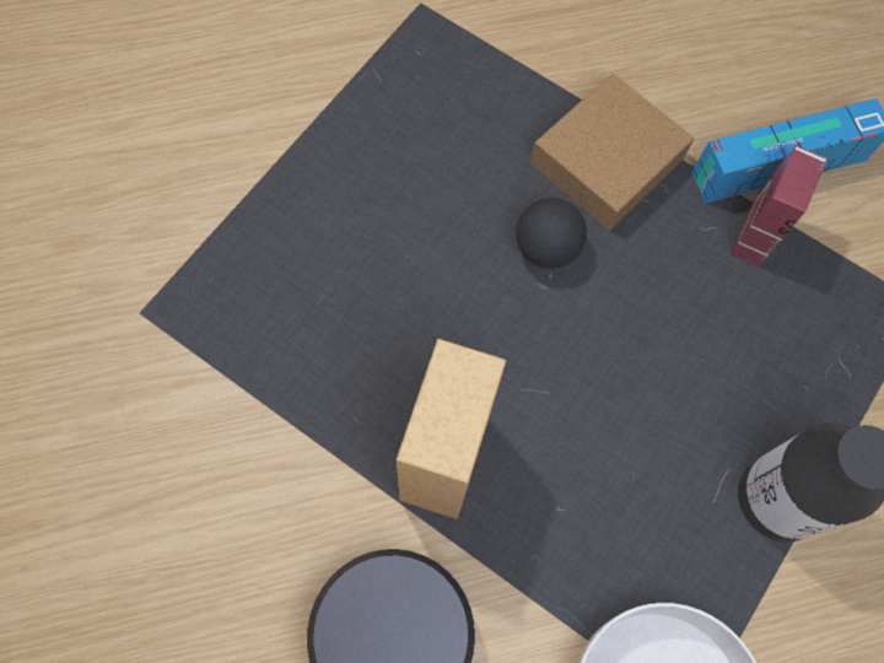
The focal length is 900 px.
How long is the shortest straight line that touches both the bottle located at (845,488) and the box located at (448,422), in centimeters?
15 centimeters
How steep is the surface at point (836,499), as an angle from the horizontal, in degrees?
61°
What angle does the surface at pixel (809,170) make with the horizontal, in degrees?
0°
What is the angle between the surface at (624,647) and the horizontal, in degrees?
0°
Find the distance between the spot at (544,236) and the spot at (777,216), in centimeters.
13 centimeters
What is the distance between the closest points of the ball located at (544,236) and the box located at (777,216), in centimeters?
9 centimeters
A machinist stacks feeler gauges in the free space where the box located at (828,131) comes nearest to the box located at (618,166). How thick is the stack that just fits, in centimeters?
1 centimeter
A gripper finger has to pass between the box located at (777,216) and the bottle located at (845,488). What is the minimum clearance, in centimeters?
12 centimeters
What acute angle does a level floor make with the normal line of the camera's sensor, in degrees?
70°
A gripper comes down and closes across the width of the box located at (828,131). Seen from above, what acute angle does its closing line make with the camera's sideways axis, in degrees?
69°
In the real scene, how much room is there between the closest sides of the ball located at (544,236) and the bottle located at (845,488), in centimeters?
16 centimeters
